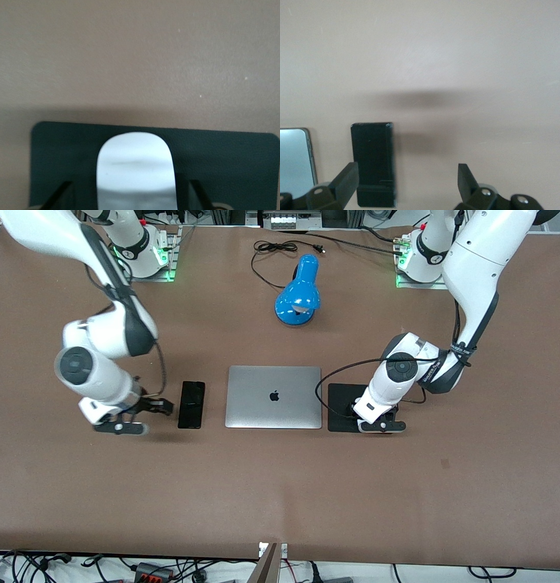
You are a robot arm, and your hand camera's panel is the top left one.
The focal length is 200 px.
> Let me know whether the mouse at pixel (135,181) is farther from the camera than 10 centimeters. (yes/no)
Yes.
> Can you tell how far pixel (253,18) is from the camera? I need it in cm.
Approximately 15.5 centimeters.
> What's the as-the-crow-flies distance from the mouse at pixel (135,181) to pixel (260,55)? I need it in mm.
Approximately 140 millimeters.
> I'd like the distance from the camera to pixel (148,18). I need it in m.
Approximately 0.157 meters.
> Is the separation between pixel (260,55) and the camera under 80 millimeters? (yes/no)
No.
